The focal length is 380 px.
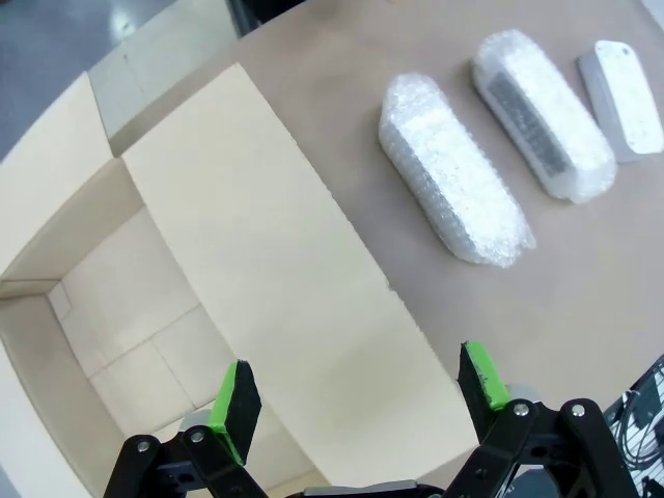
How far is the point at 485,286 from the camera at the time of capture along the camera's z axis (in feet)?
1.152

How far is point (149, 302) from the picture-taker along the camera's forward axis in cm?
37.3

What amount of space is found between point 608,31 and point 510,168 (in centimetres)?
27.6

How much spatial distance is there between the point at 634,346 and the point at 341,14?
51.7cm

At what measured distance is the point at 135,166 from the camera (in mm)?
264

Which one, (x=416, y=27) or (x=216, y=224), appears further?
(x=416, y=27)

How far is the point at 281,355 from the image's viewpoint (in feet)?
0.836

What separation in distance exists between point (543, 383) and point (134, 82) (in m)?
1.721

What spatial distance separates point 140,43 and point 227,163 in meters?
1.616

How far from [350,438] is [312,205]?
0.169m

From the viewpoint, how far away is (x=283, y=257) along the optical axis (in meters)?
0.253

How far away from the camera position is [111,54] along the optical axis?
53.73 inches

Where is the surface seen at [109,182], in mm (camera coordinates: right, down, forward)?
(-198, -64, 292)

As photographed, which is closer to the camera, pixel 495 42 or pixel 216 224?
pixel 216 224

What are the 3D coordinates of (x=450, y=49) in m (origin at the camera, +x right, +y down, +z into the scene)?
(0.130, -0.221, 0.351)

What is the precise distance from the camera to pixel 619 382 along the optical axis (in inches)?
13.28

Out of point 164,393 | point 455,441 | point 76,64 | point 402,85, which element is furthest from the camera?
point 76,64

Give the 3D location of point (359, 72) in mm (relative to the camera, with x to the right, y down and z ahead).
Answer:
(30, -189, 359)

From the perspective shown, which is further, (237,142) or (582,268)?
(582,268)

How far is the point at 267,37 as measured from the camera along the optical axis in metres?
0.367

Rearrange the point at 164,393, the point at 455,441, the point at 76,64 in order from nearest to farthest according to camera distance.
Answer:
the point at 455,441
the point at 164,393
the point at 76,64

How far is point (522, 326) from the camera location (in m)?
0.348

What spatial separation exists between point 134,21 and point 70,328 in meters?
1.652
